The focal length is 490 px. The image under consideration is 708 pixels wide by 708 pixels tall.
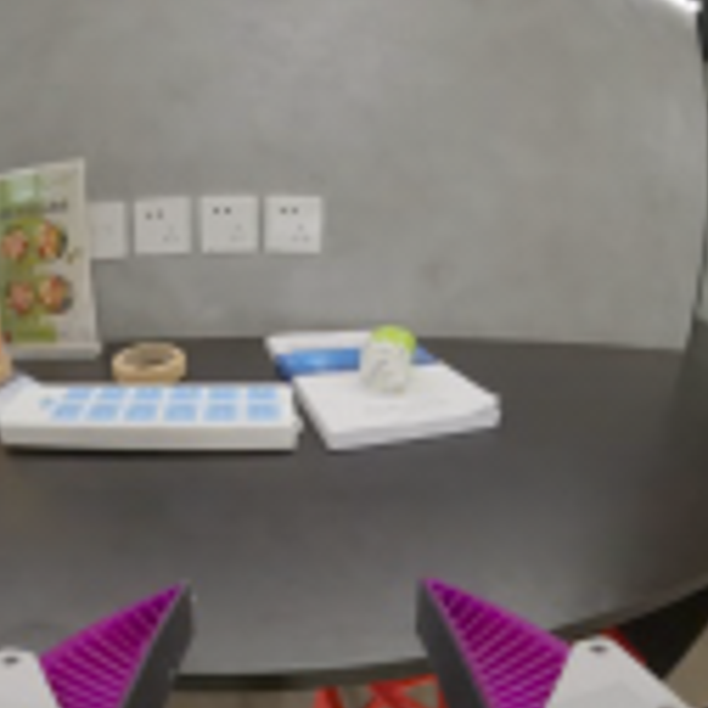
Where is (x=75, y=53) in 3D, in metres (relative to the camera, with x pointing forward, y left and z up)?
(0.574, 0.415, 0.495)

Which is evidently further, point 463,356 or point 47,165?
point 463,356

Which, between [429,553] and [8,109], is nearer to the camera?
[429,553]

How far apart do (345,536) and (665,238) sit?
970 millimetres

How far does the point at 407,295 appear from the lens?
32.74 inches

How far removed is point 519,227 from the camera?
2.719 feet

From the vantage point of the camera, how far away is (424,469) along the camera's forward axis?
47.5 centimetres

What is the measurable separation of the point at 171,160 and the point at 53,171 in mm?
183

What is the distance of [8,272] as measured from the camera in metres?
0.625

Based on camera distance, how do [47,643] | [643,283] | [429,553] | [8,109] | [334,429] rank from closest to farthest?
[47,643], [429,553], [334,429], [8,109], [643,283]

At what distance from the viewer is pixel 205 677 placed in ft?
0.793

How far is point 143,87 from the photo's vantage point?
2.052 feet

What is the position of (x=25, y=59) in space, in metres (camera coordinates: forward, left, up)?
(0.551, 0.507, 0.506)

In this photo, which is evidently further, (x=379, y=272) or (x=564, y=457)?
(x=379, y=272)

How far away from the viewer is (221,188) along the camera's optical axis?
70.9 cm

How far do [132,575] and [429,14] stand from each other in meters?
0.875

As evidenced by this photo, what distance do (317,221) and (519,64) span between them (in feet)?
1.569

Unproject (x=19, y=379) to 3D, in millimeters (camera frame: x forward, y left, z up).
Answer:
(579, 469, -27)

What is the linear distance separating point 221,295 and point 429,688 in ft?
3.990

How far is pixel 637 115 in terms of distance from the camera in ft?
2.608

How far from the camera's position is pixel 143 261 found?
0.718m

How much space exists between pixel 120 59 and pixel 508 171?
26.10 inches

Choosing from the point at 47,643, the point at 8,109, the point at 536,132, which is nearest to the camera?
the point at 47,643
